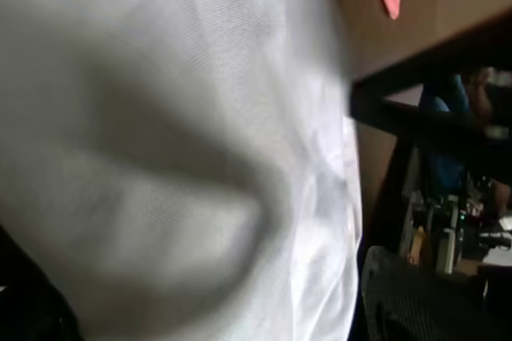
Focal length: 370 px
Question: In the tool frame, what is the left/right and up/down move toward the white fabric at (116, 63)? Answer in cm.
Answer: 2.6 cm to the left, then 4.5 cm up

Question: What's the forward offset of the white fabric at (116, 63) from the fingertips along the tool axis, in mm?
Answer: 28 mm

